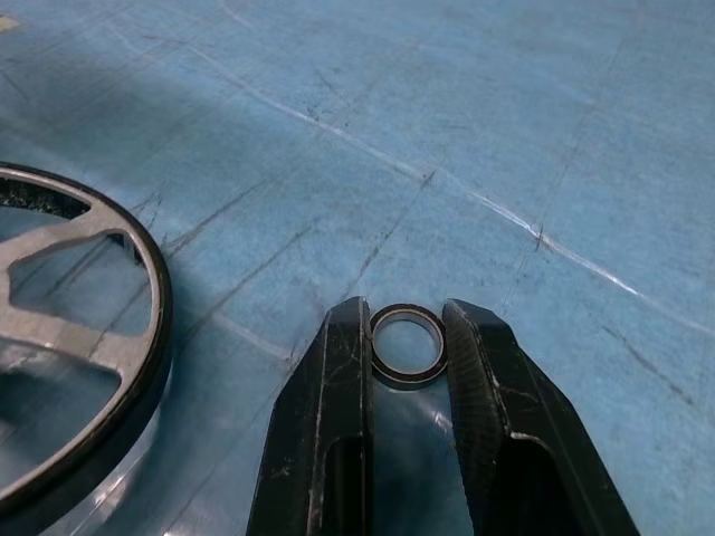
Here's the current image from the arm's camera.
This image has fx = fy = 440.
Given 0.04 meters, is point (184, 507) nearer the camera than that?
No.
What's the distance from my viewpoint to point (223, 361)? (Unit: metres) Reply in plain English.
Close to 0.099 meters.
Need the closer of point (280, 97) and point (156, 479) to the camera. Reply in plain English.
Point (156, 479) is closest.
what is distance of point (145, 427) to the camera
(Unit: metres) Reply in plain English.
About 0.090 meters.
